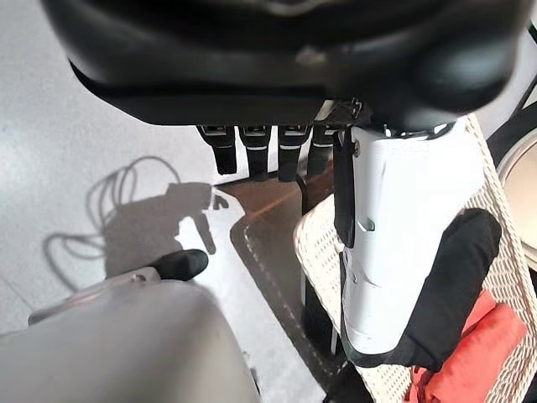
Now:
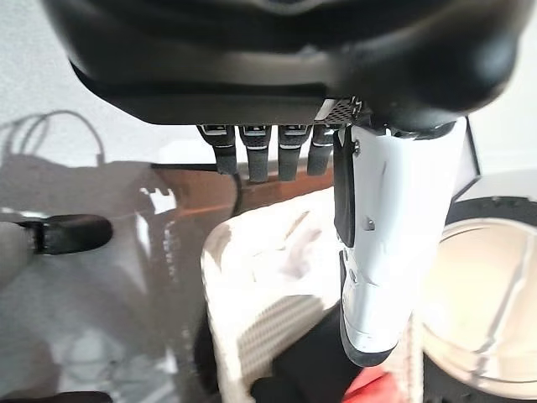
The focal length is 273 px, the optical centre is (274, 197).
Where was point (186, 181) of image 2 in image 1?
[247, 188]
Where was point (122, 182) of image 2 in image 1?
[198, 208]
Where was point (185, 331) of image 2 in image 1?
[291, 314]
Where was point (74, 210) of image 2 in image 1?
[172, 243]
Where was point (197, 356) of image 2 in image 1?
[308, 333]
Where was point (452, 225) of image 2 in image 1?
[528, 139]
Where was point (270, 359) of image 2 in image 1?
hidden
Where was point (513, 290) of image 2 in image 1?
out of view
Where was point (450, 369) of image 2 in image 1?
out of view
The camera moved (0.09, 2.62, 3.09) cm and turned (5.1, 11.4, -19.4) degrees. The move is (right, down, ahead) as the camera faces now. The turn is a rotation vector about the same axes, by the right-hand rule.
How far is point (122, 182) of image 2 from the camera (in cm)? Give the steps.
In image 1: (198, 208)
Lens distortion: small
Without the rotation = (198, 208) rotated by (-5.1, -11.4, 19.4) degrees = (132, 196)
Disparity in y = 196 - 182 = 14 px
Pixels from centre = 196 - 197 = -1 px
Depth = (focal length · move down - pixels from centre · move ahead) / disparity = (273 · 2.62 - (-1) · 3.09) / 14 = (715.26 - (-3.09)) / 14 = 718.35 / 14 = 51.3 cm
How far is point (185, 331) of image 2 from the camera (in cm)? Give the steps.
In image 1: (291, 314)
Lens distortion: small
Without the rotation = (291, 314) rotated by (-5.1, -11.4, 19.4) degrees = (190, 336)
Disparity in x = 190 - 185 = 5 px, too small to triangulate
Depth ≈ 56.5 cm
